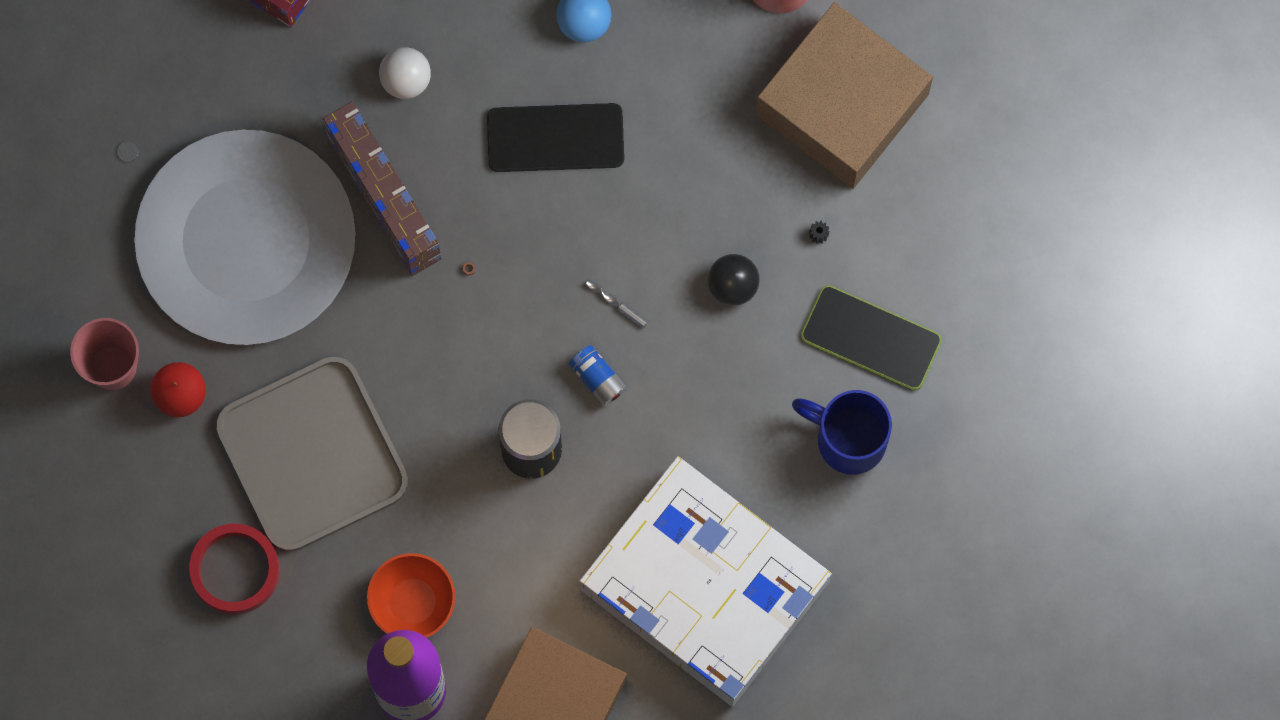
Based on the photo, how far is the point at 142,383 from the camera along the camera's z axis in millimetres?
5314

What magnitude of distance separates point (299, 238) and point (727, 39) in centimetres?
52.2

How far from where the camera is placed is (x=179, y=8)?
5398mm

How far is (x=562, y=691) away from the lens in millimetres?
5198

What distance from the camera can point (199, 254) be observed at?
210.19 inches

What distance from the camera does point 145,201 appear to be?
17.505 ft

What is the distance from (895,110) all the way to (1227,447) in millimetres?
515

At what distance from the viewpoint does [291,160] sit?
17.553 feet

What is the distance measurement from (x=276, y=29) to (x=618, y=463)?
0.618 meters

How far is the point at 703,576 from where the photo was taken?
5.210 metres

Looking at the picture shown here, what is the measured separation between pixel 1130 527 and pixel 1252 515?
13.3cm

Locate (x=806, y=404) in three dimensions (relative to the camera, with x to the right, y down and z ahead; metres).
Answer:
(0.179, 0.048, 5.231)

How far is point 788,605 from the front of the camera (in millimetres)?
5204

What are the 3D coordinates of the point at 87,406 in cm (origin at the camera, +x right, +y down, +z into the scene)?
(-60.2, 5.1, 530.9)
